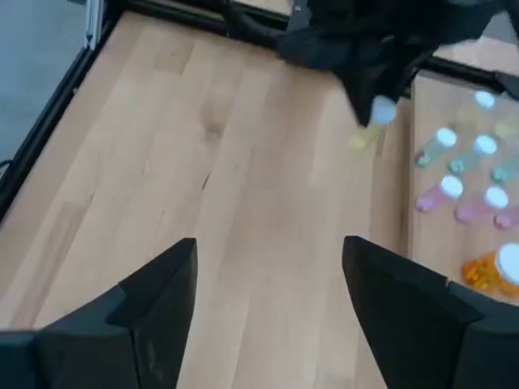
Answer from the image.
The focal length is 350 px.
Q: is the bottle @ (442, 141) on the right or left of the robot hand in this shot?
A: Right.
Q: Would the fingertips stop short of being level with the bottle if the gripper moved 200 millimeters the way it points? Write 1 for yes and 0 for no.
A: 1
